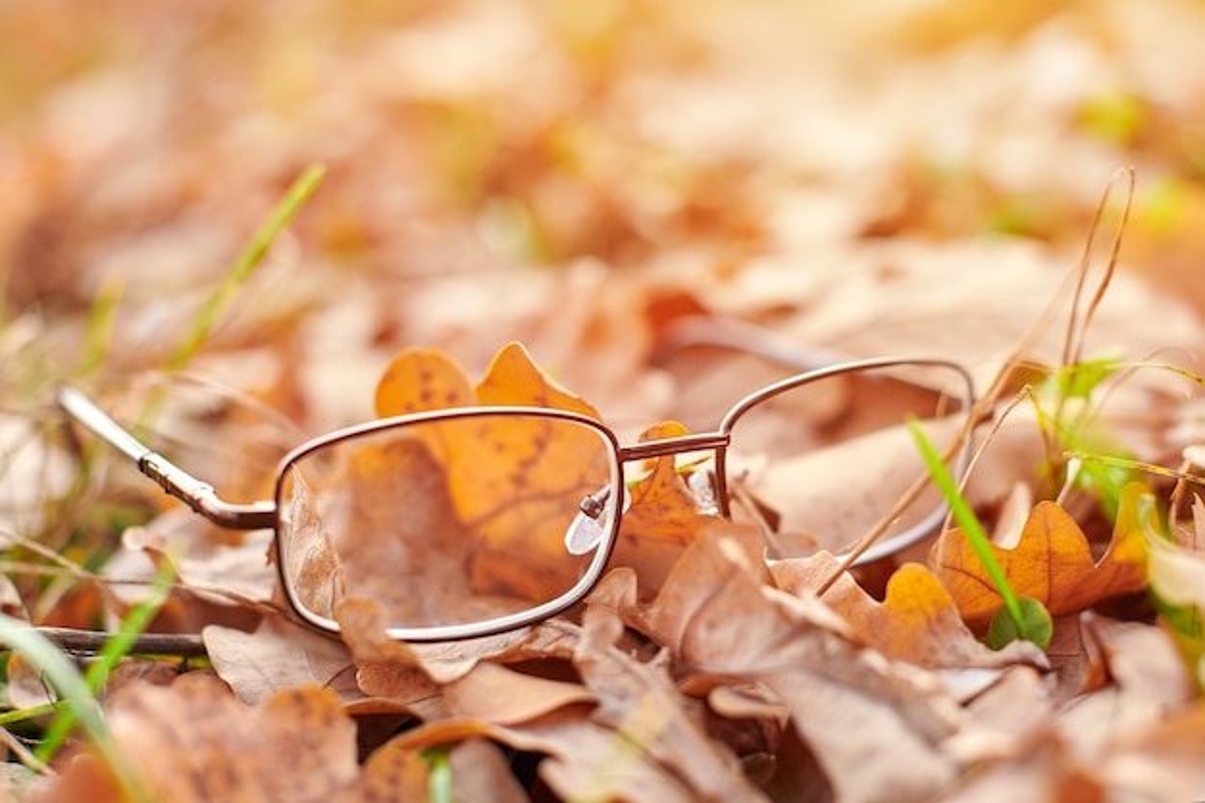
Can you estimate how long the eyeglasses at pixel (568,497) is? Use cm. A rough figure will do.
14 cm

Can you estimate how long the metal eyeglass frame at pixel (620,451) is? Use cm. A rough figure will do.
14 cm

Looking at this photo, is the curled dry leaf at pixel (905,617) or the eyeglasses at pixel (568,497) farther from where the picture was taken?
the eyeglasses

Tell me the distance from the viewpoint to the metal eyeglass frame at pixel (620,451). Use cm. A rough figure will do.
29 cm

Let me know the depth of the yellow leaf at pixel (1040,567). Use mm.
277 mm

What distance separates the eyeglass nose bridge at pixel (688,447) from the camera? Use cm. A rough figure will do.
29 cm

